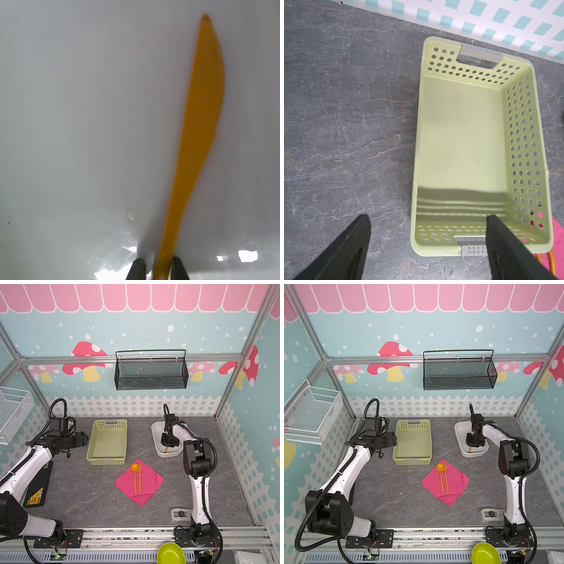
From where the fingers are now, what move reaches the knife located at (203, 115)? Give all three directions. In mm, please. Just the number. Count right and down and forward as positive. (19, -68, 15)
